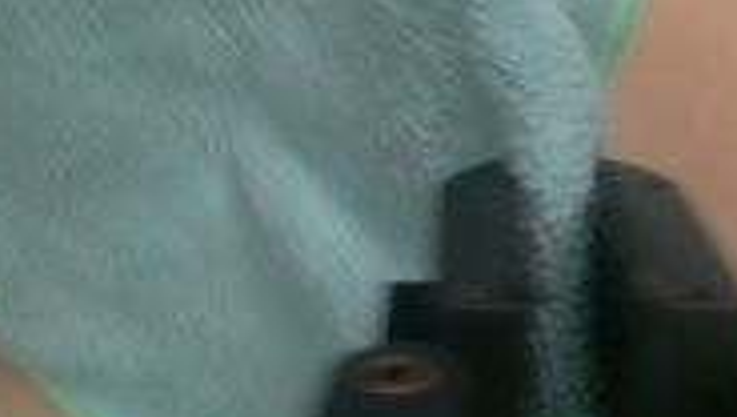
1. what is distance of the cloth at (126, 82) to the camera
~6.5 inches
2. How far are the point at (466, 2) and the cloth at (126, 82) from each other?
~3.1 inches
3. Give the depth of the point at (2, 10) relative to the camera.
~6.4 inches
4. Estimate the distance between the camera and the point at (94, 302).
~7.4 inches
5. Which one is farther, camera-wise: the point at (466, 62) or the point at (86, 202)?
the point at (86, 202)
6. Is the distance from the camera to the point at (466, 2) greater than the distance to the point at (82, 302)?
no
